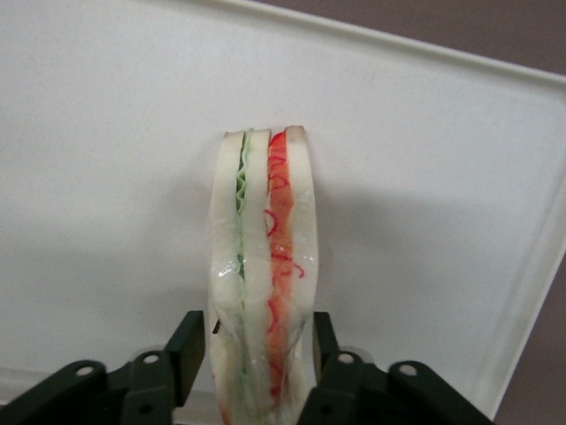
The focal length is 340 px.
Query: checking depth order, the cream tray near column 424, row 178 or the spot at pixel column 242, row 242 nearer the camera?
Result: the spot at pixel column 242, row 242
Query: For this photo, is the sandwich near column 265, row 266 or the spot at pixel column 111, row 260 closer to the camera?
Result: the sandwich near column 265, row 266
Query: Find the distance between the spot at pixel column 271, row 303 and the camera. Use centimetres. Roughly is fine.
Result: 15 centimetres
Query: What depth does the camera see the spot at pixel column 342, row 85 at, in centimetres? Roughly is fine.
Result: 20 centimetres
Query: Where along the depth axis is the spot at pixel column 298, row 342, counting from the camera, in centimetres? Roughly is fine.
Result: 17 centimetres
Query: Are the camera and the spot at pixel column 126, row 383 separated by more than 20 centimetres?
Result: no
